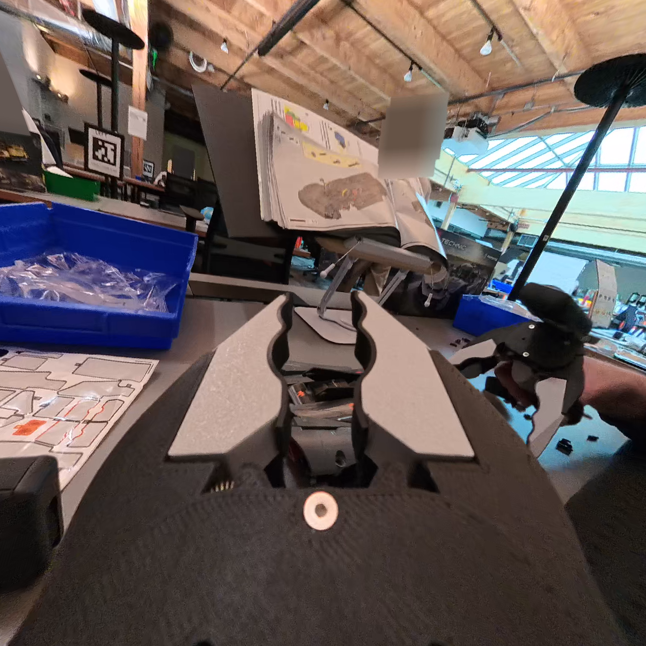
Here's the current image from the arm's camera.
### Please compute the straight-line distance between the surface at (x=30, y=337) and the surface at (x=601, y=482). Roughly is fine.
Approximately 593 mm

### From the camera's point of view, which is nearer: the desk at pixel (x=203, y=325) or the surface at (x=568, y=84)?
The desk at pixel (x=203, y=325)

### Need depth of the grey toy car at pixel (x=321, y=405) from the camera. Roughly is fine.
Approximately 194 mm

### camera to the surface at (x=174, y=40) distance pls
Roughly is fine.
Approximately 4725 mm

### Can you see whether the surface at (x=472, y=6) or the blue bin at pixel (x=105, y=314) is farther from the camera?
The surface at (x=472, y=6)

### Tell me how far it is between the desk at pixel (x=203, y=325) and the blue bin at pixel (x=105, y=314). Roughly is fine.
Approximately 147 mm

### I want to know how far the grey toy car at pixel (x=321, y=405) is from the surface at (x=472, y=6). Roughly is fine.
Approximately 4736 mm

